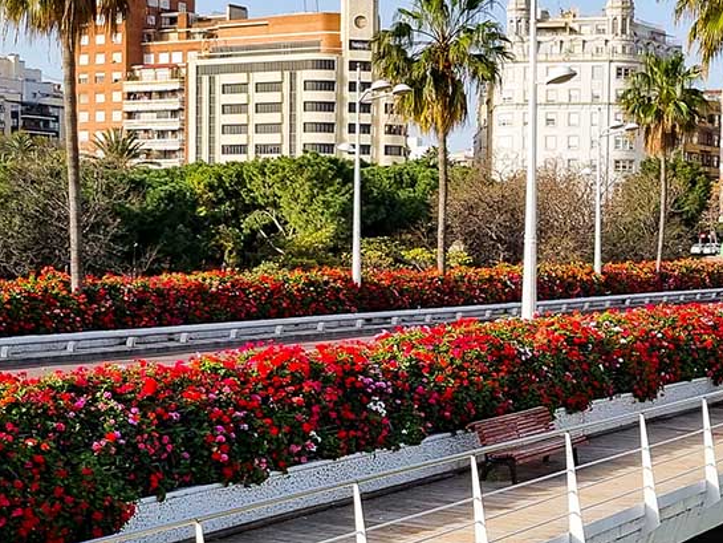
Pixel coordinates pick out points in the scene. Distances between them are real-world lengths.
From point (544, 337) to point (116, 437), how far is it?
7.94m

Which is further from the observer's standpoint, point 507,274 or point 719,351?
point 507,274

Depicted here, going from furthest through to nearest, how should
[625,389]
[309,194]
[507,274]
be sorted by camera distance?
[309,194]
[507,274]
[625,389]

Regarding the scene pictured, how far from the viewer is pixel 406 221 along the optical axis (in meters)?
78.8

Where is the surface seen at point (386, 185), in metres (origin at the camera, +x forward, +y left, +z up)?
(79.04, -1.28, 4.41)

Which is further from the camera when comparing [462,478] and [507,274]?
[507,274]

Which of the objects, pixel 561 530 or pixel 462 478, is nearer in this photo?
pixel 561 530

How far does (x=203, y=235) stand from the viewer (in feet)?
229

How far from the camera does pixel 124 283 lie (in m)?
32.6

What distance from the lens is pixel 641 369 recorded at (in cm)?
2086

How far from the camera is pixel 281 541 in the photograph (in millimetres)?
13412

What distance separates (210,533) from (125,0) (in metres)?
20.1

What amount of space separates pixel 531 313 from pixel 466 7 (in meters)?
22.8

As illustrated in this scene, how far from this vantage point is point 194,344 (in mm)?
32669

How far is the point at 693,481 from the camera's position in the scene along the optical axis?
15.4 meters

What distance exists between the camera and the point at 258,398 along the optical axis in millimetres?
14617

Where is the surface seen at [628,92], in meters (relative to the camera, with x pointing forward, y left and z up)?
(68.42, -11.76, 7.89)

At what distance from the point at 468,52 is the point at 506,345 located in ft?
83.7

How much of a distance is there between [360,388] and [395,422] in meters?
0.64

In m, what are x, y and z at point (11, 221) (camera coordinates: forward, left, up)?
(55.40, 12.63, 1.81)

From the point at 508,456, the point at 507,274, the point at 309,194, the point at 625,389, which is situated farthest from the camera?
the point at 309,194

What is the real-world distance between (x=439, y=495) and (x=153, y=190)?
53.6 meters

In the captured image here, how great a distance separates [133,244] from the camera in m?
64.8
